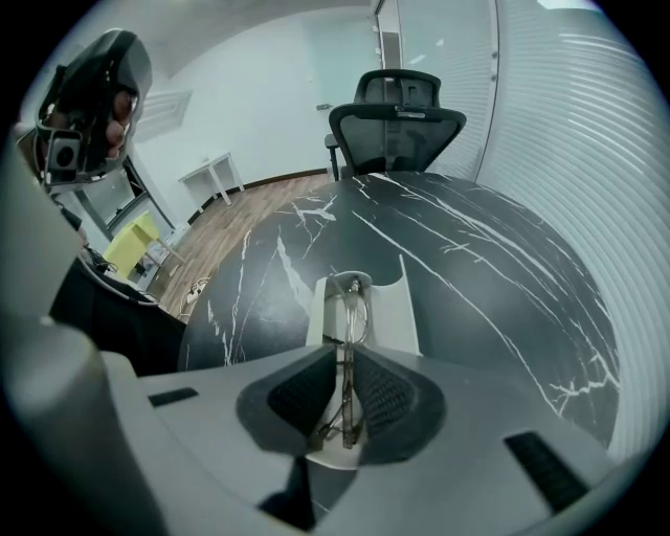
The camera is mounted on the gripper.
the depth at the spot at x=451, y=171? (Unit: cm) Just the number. 67.2
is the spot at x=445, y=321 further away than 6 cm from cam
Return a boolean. true
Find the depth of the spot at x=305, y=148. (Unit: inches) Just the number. 75.8
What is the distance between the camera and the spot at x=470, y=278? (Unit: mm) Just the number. 166
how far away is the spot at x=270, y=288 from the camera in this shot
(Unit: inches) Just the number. 7.7
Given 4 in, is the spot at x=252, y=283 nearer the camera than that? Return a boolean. false
